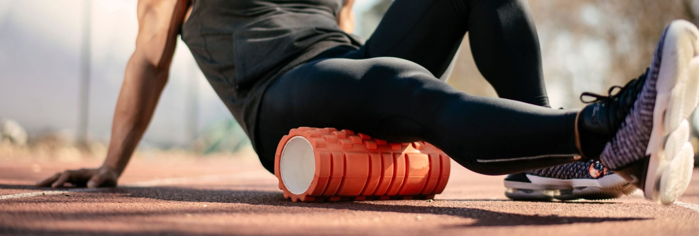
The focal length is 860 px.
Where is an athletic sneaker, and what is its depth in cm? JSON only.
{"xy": [568, 184], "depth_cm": 175.9}
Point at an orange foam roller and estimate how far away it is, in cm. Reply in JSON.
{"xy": [356, 168], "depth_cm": 160.7}
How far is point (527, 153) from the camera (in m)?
1.350
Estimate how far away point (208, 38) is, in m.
1.898
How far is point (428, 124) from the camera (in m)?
1.452
